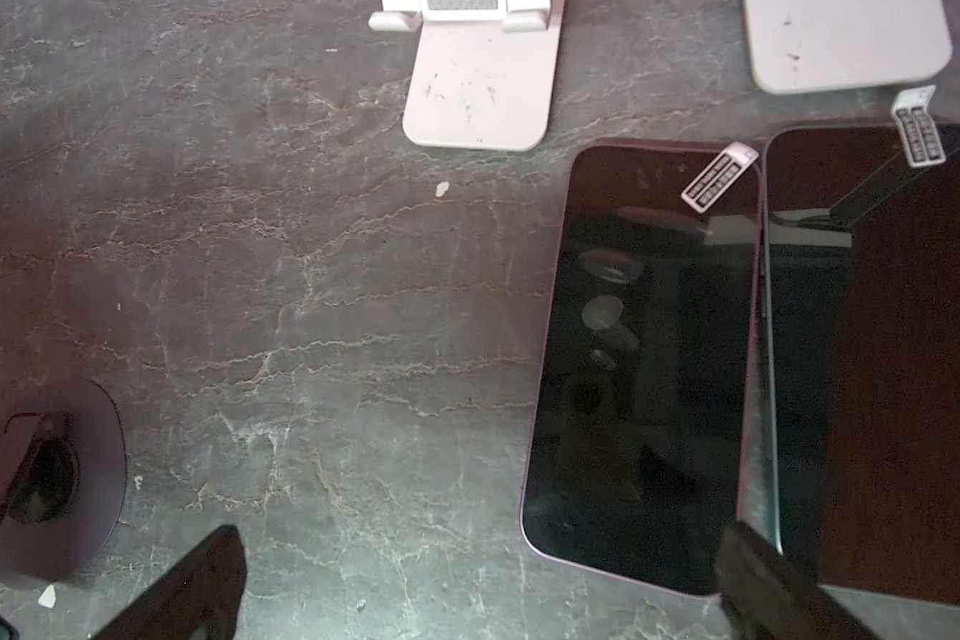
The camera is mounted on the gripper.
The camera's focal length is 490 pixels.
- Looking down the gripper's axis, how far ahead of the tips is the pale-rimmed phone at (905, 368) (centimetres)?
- 6.8 cm
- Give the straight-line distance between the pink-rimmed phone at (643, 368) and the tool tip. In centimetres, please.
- 10.3 cm
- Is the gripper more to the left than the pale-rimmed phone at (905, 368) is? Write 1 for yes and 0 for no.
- 1
